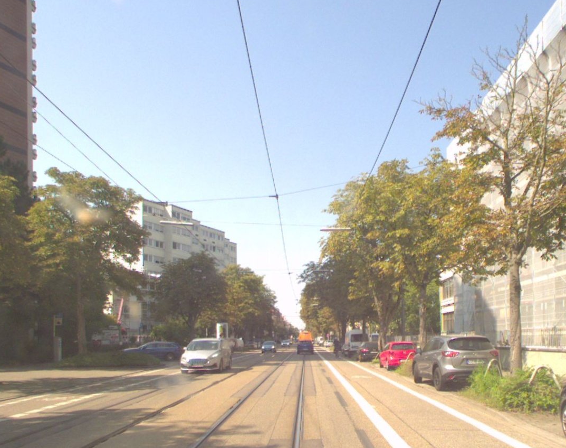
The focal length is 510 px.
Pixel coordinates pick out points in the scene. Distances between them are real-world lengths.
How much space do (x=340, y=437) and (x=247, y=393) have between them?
7.01 metres

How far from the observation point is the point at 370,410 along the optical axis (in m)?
10.0

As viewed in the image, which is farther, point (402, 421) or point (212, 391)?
point (212, 391)

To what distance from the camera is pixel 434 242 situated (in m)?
22.8

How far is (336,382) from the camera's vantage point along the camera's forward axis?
1644 centimetres

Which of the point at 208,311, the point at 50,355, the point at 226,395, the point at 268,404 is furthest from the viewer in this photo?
the point at 208,311

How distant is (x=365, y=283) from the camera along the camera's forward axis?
115 ft

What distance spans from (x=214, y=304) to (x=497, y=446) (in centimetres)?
5119

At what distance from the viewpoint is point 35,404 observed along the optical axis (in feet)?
41.5

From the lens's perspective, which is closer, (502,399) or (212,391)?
(502,399)

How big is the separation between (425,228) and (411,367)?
18.2 feet

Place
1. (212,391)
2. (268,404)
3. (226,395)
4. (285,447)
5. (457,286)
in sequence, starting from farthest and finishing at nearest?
(457,286), (212,391), (226,395), (268,404), (285,447)

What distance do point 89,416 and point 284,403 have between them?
4180 millimetres

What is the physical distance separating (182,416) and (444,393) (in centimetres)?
767

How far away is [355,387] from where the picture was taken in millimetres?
15038

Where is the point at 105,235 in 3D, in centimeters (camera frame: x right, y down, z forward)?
(-920, 72, 2766)

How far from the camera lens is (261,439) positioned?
723cm

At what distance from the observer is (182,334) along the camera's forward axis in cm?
6407

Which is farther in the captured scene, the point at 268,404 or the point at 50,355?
the point at 50,355

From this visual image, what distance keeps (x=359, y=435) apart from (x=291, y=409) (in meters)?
3.21

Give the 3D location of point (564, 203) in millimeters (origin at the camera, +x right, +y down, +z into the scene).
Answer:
(6624, -457, 12050)

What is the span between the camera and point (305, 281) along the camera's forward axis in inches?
2518

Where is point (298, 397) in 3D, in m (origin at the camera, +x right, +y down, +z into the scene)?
(0.41, 4.40, 12.72)
